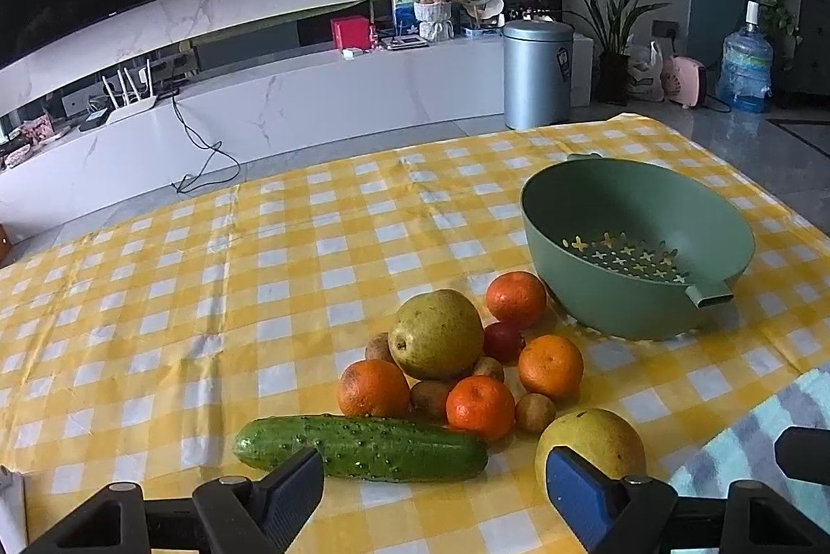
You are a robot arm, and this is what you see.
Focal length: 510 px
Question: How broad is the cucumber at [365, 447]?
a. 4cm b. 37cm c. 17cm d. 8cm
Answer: a

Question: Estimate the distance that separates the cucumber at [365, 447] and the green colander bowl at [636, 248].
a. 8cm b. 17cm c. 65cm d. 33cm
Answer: d

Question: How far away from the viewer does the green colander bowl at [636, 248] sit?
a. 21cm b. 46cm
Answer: b

